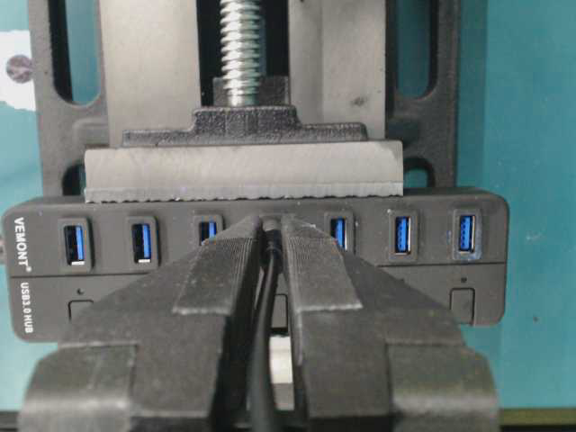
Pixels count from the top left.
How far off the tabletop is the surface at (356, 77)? 1.2 inches
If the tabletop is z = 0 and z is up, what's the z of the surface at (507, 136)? 0.0 inches
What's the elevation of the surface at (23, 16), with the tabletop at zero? 0.0 inches
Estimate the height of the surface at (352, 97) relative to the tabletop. 1.2 inches
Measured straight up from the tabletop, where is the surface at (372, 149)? 2.1 inches
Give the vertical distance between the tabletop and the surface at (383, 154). 2.1 inches
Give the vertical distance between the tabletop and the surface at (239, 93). 1.8 inches
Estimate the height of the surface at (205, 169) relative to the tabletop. 2.2 inches
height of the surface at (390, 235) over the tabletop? 2.2 inches
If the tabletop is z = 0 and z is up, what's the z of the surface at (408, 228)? 2.1 inches
